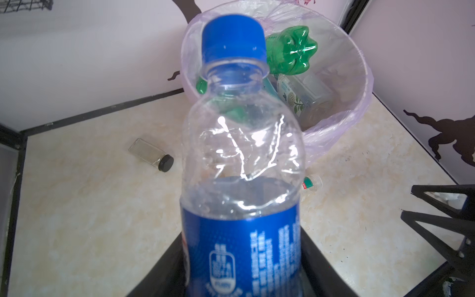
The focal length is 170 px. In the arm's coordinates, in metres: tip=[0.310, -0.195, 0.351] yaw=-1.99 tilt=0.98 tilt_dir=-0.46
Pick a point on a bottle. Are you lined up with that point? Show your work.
Bottle: pixel (230, 261)
Spot straight below the gripper: (239, 237)
Error right in the picture ~ -0.005 m
Error up in the picture ~ -0.008 m
Picture right, in the arm's axes = (cos(yaw), sin(yaw)) = (cos(-1.99), sin(-1.99)) = (-0.407, -0.913)
Picture up, in the arm's axes = (-sin(yaw), cos(yaw)) = (0.913, -0.407)
Move = error right * picture right + error up * picture up = -0.005 * (-0.407, -0.913) + (-0.008) * (0.913, -0.407) = (-0.005, 0.008) m
New position = tip + move = (0.310, -0.195) + (-0.005, 0.008) = (0.305, -0.187) m
Length of the move = sqrt((-0.005)**2 + 0.008**2) = 0.009 m
Lined up (within 0.02 m)? 0.009 < 0.02, so yes
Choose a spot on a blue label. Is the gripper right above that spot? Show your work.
Blue label: pixel (243, 255)
Spot straight below the gripper: (239, 237)
Error right in the picture ~ -0.001 m
Error up in the picture ~ -0.006 m
Picture right, in the arm's axes = (cos(yaw), sin(yaw)) = (cos(-1.99), sin(-1.99)) = (-0.407, -0.913)
Picture up, in the arm's axes = (-sin(yaw), cos(yaw)) = (0.913, -0.407)
Move = error right * picture right + error up * picture up = -0.001 * (-0.407, -0.913) + (-0.006) * (0.913, -0.407) = (-0.005, 0.003) m
New position = tip + move = (0.310, -0.195) + (-0.005, 0.003) = (0.305, -0.192) m
Length of the move = sqrt((-0.005)**2 + 0.003**2) = 0.006 m
Lined up (within 0.02 m)? 0.006 < 0.02, so yes
